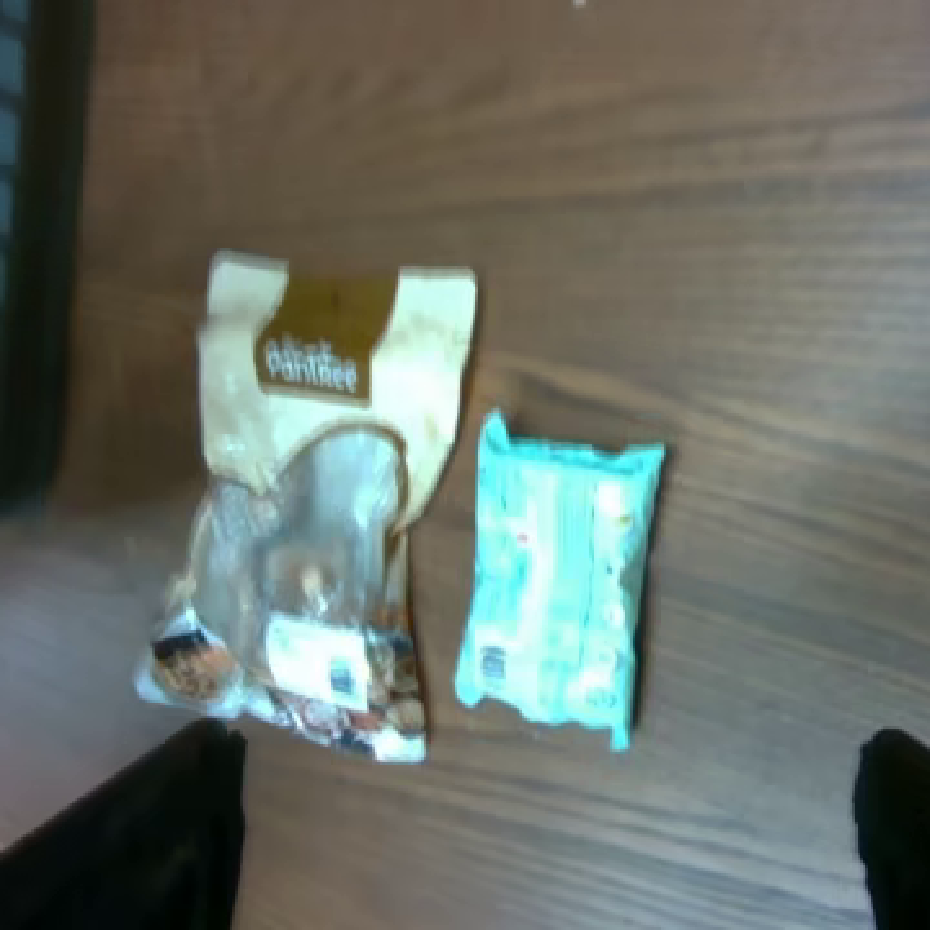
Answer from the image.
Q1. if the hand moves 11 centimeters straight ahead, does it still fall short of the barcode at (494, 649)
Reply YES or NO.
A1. YES.

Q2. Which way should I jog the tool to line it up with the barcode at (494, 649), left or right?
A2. Left.

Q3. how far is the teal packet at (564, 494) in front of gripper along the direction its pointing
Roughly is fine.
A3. 9 inches.

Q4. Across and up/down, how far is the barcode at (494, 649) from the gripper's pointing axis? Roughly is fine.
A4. Left 1 inch and down 6 inches.

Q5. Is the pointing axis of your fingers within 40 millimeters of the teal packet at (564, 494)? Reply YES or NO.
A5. NO.

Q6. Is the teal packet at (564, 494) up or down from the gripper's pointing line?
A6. Down.

